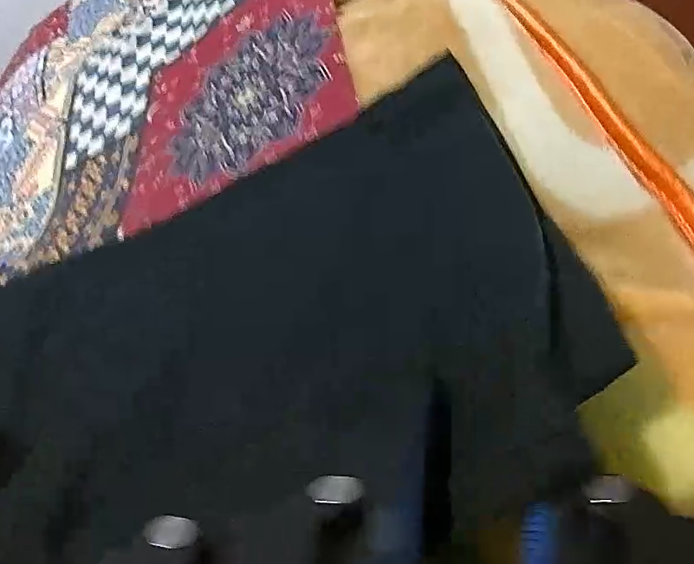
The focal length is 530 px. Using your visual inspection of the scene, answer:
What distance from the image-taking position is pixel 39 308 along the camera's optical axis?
24.6 cm

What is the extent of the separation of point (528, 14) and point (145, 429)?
0.228 meters

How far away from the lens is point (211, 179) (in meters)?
0.280

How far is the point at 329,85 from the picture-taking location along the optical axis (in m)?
0.260

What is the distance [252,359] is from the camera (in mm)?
173

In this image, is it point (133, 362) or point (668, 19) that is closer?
point (133, 362)

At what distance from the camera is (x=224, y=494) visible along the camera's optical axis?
0.491ft

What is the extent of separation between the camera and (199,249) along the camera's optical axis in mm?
223

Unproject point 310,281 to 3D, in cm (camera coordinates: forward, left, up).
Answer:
(18.4, 1.3, 0.0)

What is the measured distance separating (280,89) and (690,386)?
253mm

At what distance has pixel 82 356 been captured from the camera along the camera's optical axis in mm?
212

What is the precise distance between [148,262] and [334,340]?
0.382 ft

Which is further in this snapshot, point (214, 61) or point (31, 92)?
point (31, 92)

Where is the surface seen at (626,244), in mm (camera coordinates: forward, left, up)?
(155, -90, 12)

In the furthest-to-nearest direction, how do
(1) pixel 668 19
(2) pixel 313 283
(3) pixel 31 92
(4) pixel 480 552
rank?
1. (1) pixel 668 19
2. (3) pixel 31 92
3. (2) pixel 313 283
4. (4) pixel 480 552

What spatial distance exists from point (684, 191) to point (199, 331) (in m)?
0.178

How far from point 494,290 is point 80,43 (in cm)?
73.0

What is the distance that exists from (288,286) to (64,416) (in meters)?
0.113

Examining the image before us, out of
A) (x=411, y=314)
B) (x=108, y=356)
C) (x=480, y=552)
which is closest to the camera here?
(x=480, y=552)

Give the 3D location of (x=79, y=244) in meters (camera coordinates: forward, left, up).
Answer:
(0.323, 0.180, 0.022)

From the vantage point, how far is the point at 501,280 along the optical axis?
0.475ft

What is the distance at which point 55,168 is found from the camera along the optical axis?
0.399 metres
